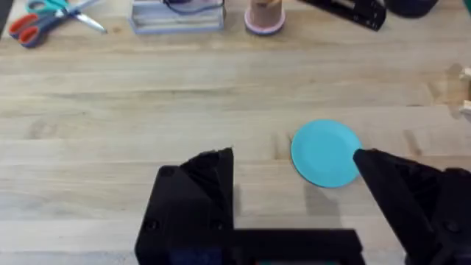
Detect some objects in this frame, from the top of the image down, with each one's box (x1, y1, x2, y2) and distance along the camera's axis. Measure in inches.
1. teal-handled scissors: [9, 0, 99, 48], 21.7 in
2. turquoise round plate: [291, 120, 361, 188], 17.3 in

